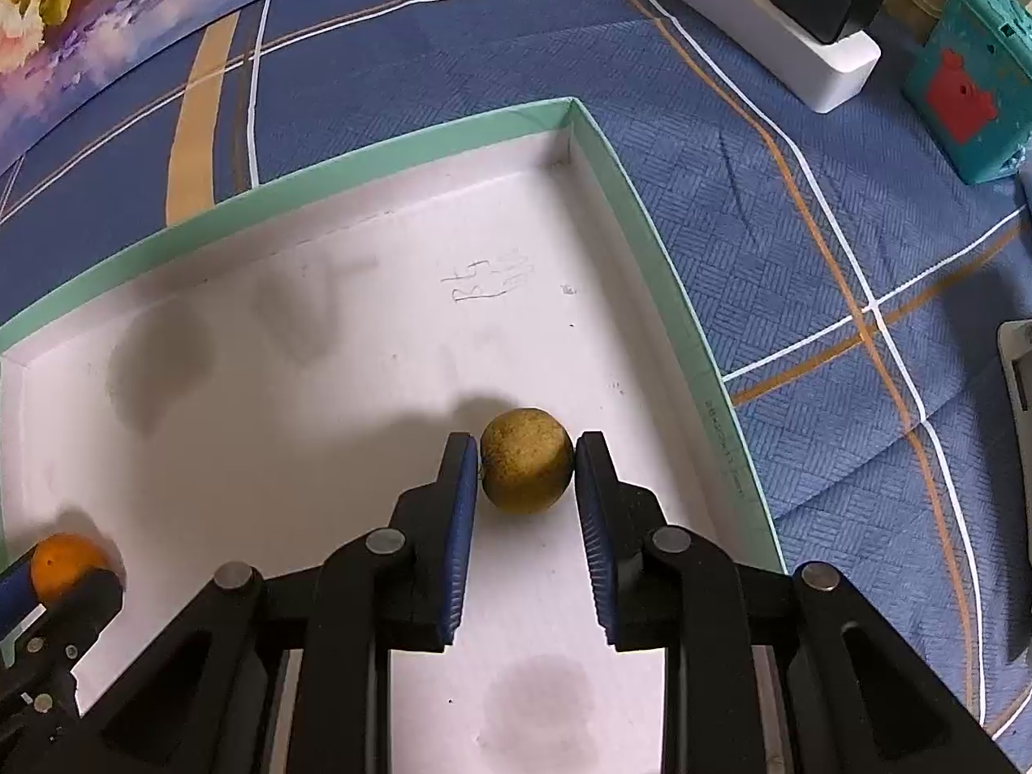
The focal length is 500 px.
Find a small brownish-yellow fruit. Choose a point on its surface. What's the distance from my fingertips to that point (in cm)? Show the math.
Where the fingertips would meet: pixel (523, 456), depth ≈ 12.9 cm
Small brownish-yellow fruit: pixel (527, 469), depth ≈ 11.4 cm
Ahead = object depth - fingertip depth = 11.4 - 12.9 = -1.5 cm
Right of the fingertips ≈ 0.1 cm
Down from the fingertips ≈ -0.1 cm
Straight-line distance = √(ahead² + right² + down²) = √((-1.5)² + 0.1² + (-0.1)²) = 1.5 cm
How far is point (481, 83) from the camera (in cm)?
18.8
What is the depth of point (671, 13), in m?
0.207
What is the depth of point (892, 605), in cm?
11.1
